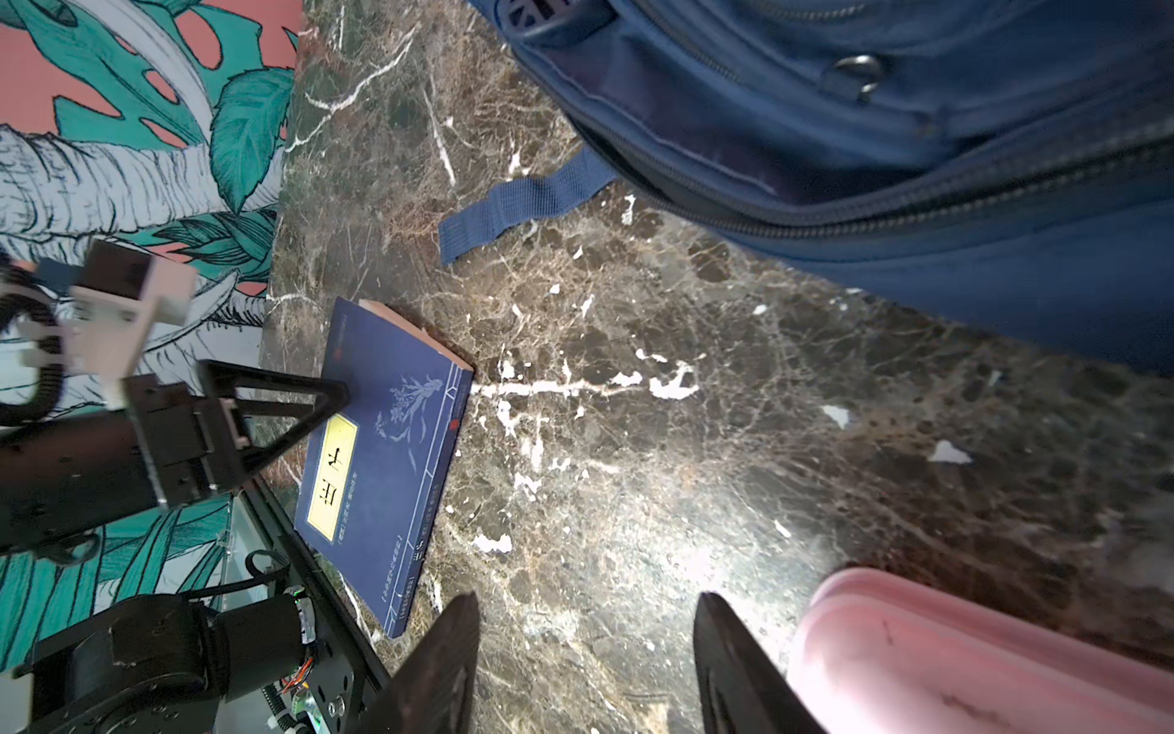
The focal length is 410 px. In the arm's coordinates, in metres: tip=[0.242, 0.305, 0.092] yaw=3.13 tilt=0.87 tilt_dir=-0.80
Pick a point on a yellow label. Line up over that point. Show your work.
Yellow label: at (332, 475)
Spot straight below the gripper: (710, 541)
Offset right in the picture ≈ -0.286 m
Offset up in the picture ≈ 0.007 m
Picture right, in the arm's axes = (cos(yaw), sin(yaw)) = (cos(3.13), sin(3.13)) = (-1.000, 0.012)
Picture up, in the arm's axes = (-sin(yaw), cos(yaw)) = (-0.012, -1.000)
Move = offset right · picture right + offset up · picture up = -0.286 · (-1.000, 0.012) + 0.007 · (-0.012, -1.000) = (0.286, -0.010) m
New position = tip + move = (0.242, 0.305) + (0.286, -0.010) = (0.528, 0.295) m
Distance to move = √(0.286² + (-0.010)²) = 0.286 m
Lined up to begin with (within 0.02 m)? 0.286 ≥ 0.02, so no
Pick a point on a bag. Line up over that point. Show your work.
Bag: at (1012, 212)
Spot straight below the gripper: (710, 541)
Offset right in the picture ≈ 0.079 m
Offset up in the picture ≈ 0.074 m
Picture right, in the arm's axes = (cos(yaw), sin(yaw)) = (cos(3.13), sin(3.13)) = (-1.000, 0.012)
Picture up, in the arm's axes = (-sin(yaw), cos(yaw)) = (-0.012, -1.000)
Move = offset right · picture right + offset up · picture up = 0.079 · (-1.000, 0.012) + 0.074 · (-0.012, -1.000) = (-0.080, -0.073) m
New position = tip + move = (0.242, 0.305) + (-0.080, -0.073) = (0.162, 0.232) m
Distance to move = √((-0.080)² + (-0.073)²) = 0.108 m
Lined up to begin with (within 0.02 m)? 0.108 ≥ 0.02, so no
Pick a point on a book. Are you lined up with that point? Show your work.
Book: at (381, 449)
Spot straight below the gripper: (710, 541)
Offset right in the picture ≈ -0.226 m
Offset up in the picture ≈ 0.026 m
Picture right, in the arm's axes = (cos(yaw), sin(yaw)) = (cos(3.13), sin(3.13)) = (-1.000, 0.012)
Picture up, in the arm's axes = (-sin(yaw), cos(yaw)) = (-0.012, -1.000)
Move = offset right · picture right + offset up · picture up = -0.226 · (-1.000, 0.012) + 0.026 · (-0.012, -1.000) = (0.226, -0.029) m
New position = tip + move = (0.242, 0.305) + (0.226, -0.029) = (0.468, 0.276) m
Distance to move = √(0.226² + (-0.029)²) = 0.228 m
Lined up (within 0.02 m)? 0.228 ≥ 0.02, so no
